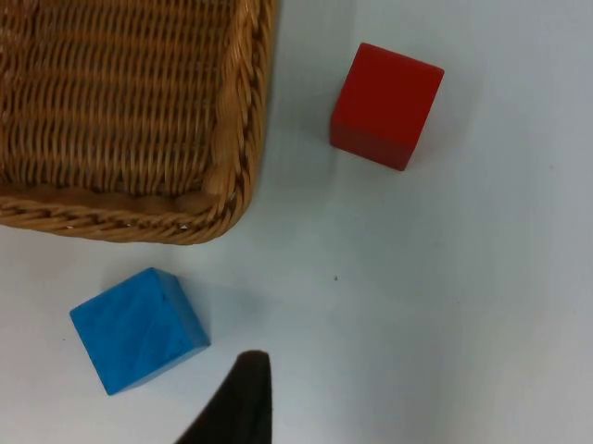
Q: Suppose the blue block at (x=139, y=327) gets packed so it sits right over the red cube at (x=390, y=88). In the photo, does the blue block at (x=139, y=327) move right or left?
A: right
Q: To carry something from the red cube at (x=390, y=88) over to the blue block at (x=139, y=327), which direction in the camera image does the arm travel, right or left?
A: left
